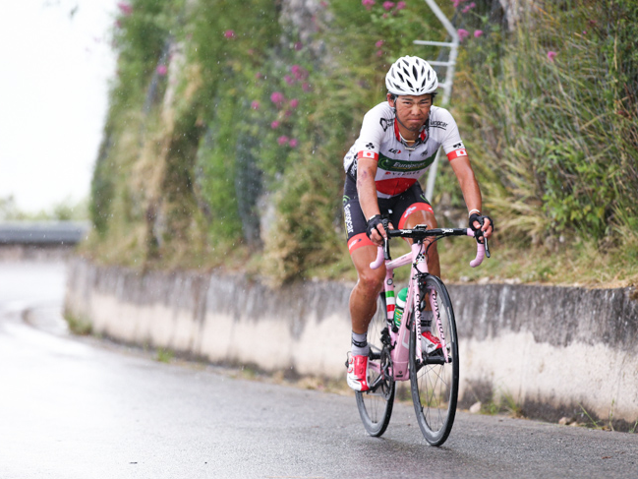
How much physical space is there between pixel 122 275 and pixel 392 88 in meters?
18.5

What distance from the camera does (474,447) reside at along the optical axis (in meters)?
10.5

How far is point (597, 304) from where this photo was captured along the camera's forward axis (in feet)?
40.9

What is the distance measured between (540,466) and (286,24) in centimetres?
1602

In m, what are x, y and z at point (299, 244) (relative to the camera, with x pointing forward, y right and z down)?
(19.75, -0.23, 0.06)

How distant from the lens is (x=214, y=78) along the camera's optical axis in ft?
88.8

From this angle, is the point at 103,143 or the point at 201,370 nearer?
the point at 201,370

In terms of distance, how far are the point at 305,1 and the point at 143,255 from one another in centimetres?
564

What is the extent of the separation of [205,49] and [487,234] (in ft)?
56.3

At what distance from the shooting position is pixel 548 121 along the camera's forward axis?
50.2 ft

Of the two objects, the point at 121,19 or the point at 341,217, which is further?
the point at 121,19

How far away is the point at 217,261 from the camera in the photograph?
79.2 feet

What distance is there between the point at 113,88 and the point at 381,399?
25402 millimetres

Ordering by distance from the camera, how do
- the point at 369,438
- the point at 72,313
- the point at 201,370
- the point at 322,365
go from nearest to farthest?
the point at 369,438
the point at 322,365
the point at 201,370
the point at 72,313

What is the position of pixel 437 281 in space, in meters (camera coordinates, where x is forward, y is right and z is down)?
(10.30, 0.72, 0.26)

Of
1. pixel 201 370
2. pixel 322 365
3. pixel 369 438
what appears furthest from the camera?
pixel 201 370

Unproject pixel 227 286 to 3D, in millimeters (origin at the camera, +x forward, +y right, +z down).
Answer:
(22329, -1198, 618)

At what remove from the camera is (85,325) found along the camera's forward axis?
101 ft

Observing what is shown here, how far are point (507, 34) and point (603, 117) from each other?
3.38 m

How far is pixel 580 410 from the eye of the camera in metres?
12.4

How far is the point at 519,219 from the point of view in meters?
15.2

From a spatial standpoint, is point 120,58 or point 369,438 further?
point 120,58

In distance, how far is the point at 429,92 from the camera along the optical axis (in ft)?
35.1
